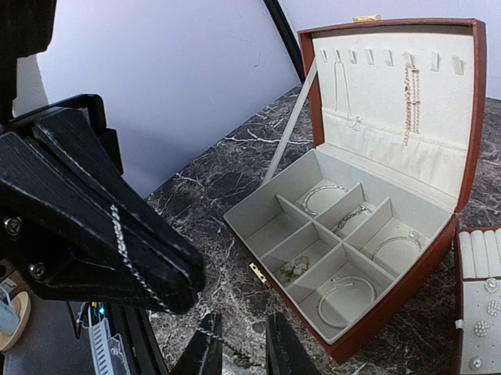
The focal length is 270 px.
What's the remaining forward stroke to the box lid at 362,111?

0.242 meters

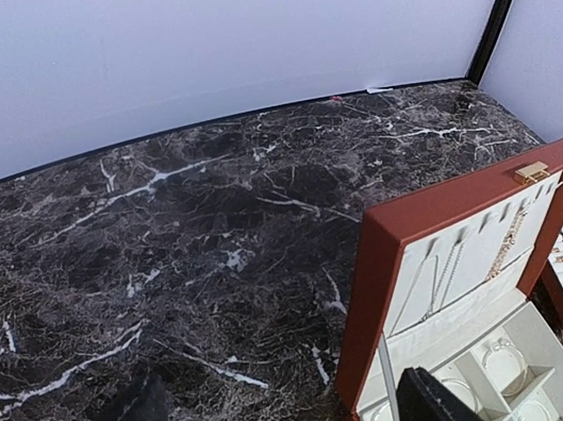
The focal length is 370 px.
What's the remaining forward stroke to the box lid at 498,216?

0.132 meters

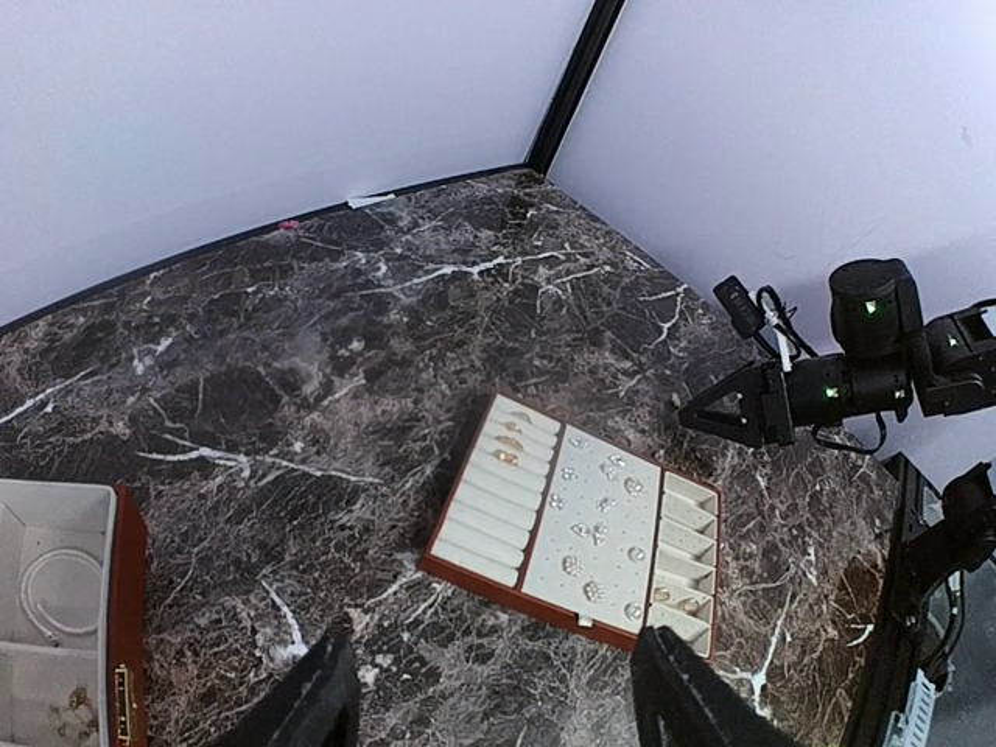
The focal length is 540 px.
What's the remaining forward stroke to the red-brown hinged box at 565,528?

0.214 meters

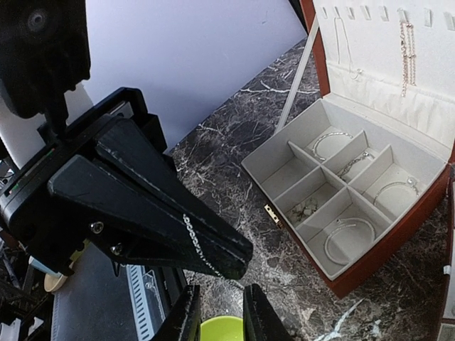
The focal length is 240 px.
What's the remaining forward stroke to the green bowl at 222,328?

0.073 meters

